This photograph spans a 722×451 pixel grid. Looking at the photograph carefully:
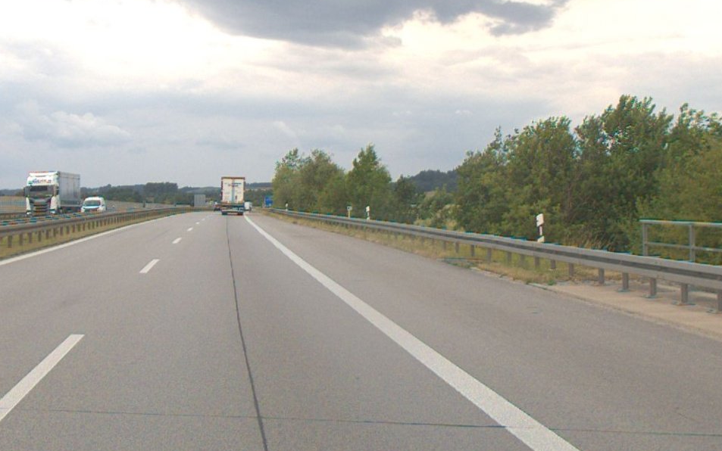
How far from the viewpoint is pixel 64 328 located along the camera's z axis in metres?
14.0

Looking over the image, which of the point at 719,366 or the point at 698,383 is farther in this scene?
the point at 719,366

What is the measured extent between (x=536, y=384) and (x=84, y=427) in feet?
13.9

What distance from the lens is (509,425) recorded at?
8630mm

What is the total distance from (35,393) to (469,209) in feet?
119

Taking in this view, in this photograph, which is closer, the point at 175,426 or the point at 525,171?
the point at 175,426

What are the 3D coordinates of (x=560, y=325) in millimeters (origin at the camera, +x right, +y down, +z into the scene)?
(2495, 1208, 15813)

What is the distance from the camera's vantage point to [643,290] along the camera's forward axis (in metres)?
21.0

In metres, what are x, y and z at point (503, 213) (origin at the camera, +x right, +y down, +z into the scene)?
(4.92, -0.40, 43.18)

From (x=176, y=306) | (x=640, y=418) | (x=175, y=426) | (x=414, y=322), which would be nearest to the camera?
(x=175, y=426)

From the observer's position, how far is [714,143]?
2680 cm

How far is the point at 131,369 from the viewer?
10.8 m

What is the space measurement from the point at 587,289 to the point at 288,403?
43.0ft

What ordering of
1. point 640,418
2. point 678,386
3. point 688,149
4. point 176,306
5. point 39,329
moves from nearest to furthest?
point 640,418 → point 678,386 → point 39,329 → point 176,306 → point 688,149

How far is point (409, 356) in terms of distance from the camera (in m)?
12.3

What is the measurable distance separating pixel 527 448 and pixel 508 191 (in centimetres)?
3450

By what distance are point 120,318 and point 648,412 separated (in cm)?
785

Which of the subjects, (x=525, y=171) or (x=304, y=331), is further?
(x=525, y=171)

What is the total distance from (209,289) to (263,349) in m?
7.98

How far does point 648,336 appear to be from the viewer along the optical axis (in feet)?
48.6

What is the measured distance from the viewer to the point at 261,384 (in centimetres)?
1013

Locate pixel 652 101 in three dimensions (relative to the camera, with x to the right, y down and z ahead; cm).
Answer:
(1006, -411, 4356)

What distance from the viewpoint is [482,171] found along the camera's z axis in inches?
1776
